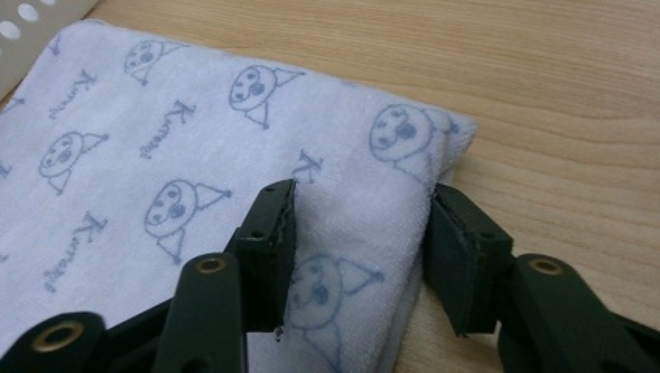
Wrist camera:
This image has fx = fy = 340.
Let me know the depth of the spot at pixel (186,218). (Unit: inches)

4.2 inches

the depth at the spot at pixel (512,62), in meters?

0.133 meters

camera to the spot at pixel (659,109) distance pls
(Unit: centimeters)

11.2 centimeters

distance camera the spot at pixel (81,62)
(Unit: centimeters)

15.1 centimeters

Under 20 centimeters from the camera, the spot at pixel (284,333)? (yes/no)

yes

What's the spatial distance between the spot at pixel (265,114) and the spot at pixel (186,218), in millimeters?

43 millimeters

